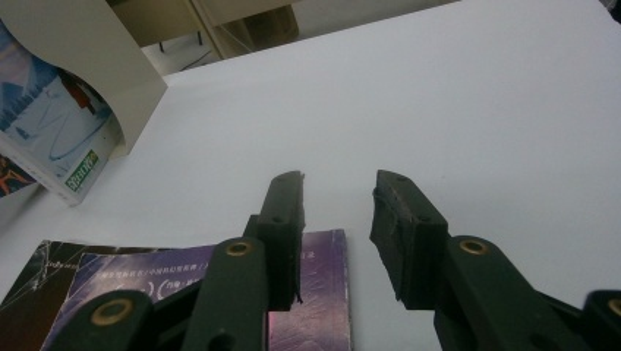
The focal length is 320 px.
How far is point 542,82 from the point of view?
0.767ft

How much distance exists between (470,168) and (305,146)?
0.127m

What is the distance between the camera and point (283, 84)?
345mm

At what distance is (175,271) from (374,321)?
127 mm

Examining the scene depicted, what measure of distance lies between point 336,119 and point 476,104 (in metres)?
0.111

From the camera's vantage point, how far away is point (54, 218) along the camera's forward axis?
31.2cm

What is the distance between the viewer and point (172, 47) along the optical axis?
8.391 ft

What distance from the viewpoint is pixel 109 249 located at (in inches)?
9.86

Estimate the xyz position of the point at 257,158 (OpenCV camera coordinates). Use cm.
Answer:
(-4.6, -1.5, 27.7)

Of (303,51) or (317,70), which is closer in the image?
(317,70)

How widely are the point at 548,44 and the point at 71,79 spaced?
43.3cm

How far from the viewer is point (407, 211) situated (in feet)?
0.261

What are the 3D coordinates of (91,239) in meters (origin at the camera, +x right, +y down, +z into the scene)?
(-0.190, 0.055, 0.274)

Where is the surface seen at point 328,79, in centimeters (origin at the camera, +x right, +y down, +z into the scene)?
(1.9, -9.8, 32.4)

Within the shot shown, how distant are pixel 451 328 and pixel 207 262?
165mm

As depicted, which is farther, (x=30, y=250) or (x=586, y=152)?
(x=30, y=250)

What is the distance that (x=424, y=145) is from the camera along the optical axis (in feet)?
0.752

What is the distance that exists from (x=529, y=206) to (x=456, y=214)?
3.8cm

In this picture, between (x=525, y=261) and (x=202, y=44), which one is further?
(x=202, y=44)

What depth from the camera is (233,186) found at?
263 millimetres

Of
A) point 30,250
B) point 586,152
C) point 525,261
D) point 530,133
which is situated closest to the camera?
point 525,261

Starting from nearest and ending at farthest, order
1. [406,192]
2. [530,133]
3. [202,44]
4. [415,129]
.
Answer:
[406,192] < [530,133] < [415,129] < [202,44]

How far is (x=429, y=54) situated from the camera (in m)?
0.300
